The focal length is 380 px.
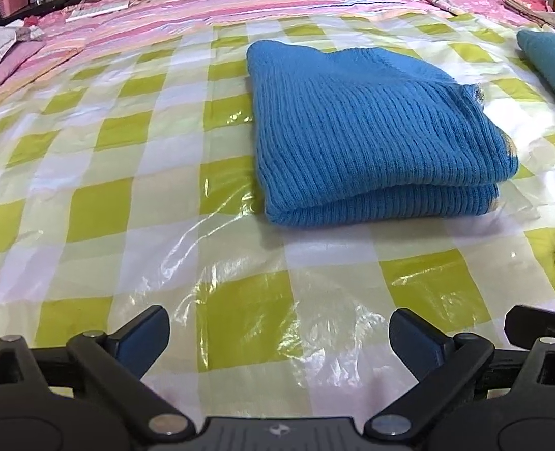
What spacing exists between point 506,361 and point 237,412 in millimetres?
131

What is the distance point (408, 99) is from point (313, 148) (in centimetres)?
8.8

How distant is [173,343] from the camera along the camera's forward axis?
198mm

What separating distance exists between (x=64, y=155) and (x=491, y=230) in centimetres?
38.1

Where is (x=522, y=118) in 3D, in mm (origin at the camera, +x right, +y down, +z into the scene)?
(260, -114, 330)

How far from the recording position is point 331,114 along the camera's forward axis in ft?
0.808

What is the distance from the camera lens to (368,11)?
0.651 meters

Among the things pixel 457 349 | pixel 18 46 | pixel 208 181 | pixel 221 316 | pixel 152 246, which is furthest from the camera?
pixel 18 46

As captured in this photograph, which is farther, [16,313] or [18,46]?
[18,46]

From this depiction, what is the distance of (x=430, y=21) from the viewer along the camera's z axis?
0.561 metres

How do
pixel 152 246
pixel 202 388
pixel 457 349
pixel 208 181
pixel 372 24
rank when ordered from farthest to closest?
1. pixel 372 24
2. pixel 208 181
3. pixel 152 246
4. pixel 202 388
5. pixel 457 349

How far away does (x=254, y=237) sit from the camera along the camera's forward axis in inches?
9.75

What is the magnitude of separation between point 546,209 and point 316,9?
610 mm

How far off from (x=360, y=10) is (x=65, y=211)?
658 mm

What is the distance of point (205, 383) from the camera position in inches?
7.11

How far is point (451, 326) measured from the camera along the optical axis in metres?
0.192

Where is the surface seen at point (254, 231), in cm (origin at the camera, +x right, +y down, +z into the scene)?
(-1.5, 0.4, 25.1)

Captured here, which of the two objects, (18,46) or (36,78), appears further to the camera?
(18,46)

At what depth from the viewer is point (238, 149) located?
1.027 feet

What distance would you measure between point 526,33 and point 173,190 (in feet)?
1.894

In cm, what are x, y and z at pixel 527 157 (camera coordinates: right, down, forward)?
(23.0, -6.2, 29.1)

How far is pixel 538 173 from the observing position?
275mm

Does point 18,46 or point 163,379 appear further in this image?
point 18,46
